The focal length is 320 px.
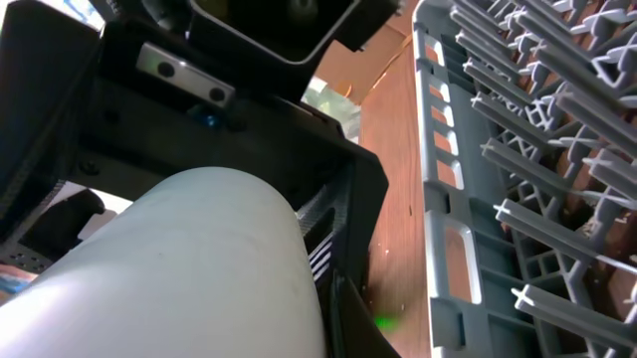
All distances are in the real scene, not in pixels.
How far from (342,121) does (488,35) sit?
1.850 feet

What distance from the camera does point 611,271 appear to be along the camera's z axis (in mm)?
199

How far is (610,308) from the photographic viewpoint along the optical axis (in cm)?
19.4

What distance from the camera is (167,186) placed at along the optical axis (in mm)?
93

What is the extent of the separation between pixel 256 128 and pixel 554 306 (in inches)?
6.64

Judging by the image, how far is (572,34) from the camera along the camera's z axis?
0.294m

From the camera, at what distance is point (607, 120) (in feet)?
0.621

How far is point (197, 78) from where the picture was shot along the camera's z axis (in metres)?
0.115

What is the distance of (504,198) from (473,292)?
0.104m

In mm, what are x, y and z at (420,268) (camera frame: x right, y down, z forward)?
(122, 106, 376)

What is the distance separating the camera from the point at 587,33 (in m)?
0.283

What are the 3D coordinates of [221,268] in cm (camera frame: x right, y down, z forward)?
(-1.8, 1.8, 6.2)

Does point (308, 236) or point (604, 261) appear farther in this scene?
point (604, 261)

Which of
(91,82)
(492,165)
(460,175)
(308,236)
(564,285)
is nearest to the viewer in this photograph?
(91,82)

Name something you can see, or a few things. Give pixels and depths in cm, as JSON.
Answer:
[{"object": "rack", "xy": [538, 149], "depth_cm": 27.5}]

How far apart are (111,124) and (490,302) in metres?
0.243

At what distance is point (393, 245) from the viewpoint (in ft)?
1.460

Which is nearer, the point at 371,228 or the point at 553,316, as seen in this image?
the point at 371,228
